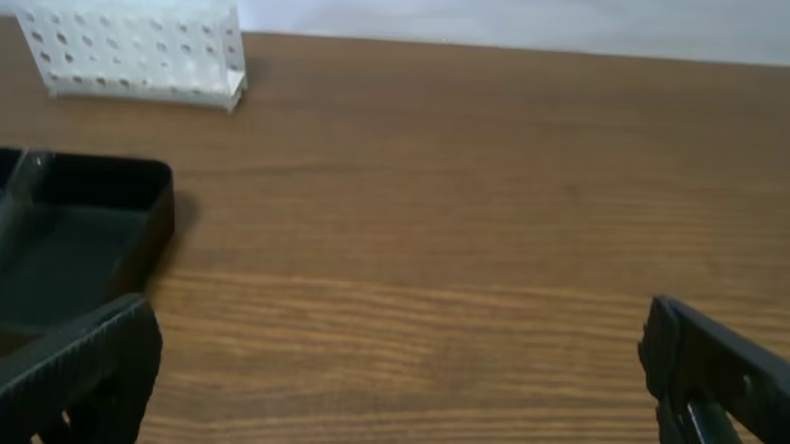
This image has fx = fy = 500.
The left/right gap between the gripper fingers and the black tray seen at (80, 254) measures 21.0 centimetres to the left.
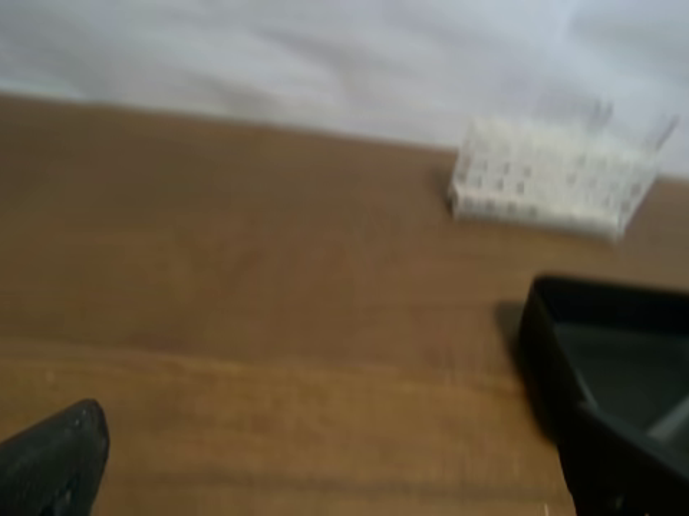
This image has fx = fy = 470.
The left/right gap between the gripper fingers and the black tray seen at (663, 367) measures 23.1 centimetres to the right.
